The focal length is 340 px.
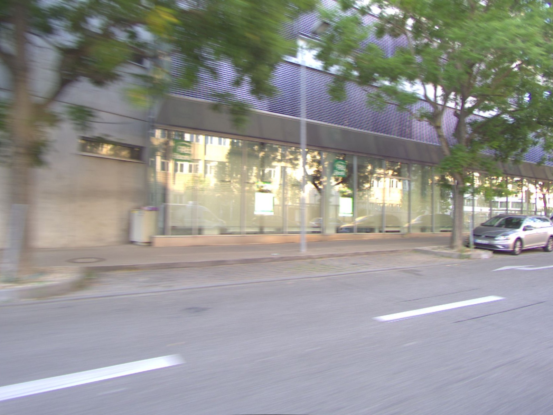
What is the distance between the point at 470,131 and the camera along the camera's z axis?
13012 mm

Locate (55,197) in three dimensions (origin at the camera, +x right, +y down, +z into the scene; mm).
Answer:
(-6404, -284, 9773)

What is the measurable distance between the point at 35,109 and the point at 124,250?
439cm

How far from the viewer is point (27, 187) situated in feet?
20.0

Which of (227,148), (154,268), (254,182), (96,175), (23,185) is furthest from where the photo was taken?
(254,182)

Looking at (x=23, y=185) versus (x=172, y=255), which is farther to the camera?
(x=172, y=255)

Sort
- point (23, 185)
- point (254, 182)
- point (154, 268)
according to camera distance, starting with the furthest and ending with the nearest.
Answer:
1. point (254, 182)
2. point (154, 268)
3. point (23, 185)

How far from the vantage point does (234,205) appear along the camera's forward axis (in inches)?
488

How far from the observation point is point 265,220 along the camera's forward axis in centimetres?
1320

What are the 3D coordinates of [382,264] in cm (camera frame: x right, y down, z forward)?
(301, 155, 972)

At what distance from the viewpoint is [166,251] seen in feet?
31.8

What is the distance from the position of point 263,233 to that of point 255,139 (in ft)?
11.4

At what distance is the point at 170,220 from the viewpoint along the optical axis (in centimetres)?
1128

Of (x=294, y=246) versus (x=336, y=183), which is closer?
(x=294, y=246)

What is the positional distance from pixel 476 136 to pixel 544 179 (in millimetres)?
16080

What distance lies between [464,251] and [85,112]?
11.6 meters

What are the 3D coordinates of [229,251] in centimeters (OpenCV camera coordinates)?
(-143, 128, 1033)

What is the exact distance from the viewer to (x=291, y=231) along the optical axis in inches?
606

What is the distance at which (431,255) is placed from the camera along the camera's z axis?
11.6 meters

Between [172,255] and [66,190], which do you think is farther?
[66,190]

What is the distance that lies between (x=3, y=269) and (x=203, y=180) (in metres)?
7.04

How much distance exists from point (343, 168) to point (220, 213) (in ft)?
19.7

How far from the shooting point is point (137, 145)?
11882 mm
